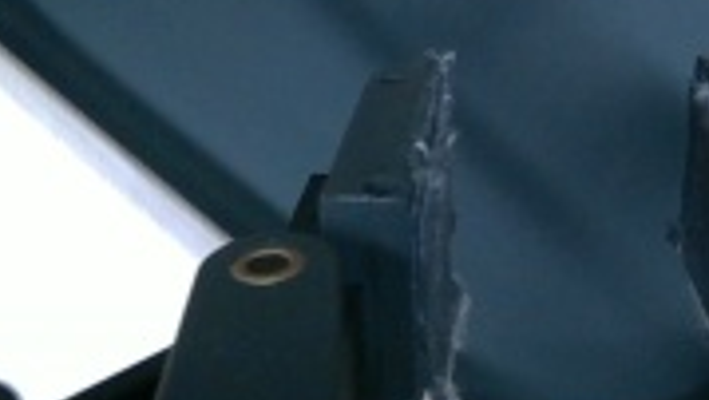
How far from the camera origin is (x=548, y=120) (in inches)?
9.01

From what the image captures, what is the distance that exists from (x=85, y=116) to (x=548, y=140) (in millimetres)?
127

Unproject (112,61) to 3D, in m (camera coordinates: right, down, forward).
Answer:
(-0.066, -0.039, 0.252)

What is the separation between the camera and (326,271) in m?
0.074

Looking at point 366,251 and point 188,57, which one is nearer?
point 366,251

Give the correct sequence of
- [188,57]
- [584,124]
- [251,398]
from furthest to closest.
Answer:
[188,57], [584,124], [251,398]

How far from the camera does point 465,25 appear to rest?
0.770ft

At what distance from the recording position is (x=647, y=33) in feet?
0.742

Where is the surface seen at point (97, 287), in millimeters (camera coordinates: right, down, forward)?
(-67, 22, 248)

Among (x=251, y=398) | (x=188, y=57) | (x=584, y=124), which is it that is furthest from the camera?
(x=188, y=57)

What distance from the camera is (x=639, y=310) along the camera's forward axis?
0.221 m

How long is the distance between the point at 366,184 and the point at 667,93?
6.67 inches

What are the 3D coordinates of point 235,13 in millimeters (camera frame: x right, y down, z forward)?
(-32, -53, 247)

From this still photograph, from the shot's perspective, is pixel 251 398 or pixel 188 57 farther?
pixel 188 57

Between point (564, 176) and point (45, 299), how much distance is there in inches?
5.60

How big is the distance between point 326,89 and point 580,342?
0.316 feet

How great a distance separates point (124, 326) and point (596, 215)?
128 mm

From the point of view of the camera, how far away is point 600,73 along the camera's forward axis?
0.746 ft

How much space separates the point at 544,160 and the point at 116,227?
0.117m

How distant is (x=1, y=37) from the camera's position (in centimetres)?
25.2

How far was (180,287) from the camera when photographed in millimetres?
245

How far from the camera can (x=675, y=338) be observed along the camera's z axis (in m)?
0.219
